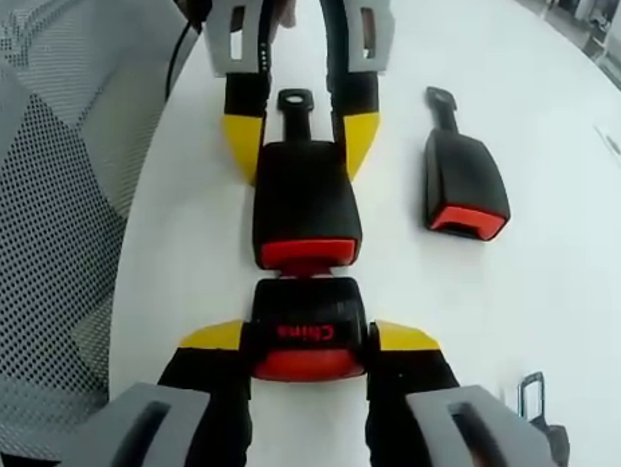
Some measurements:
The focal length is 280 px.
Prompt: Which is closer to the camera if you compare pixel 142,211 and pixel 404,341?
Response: Pixel 404,341.

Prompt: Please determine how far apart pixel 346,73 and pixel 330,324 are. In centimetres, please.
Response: 12.1 cm.

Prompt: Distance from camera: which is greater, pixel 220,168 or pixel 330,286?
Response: Pixel 220,168.

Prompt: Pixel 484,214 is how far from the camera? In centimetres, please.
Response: 14.4 cm.

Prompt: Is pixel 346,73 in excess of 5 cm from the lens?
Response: Yes.

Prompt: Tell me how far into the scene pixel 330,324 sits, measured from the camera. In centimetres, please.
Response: 11.7 cm.

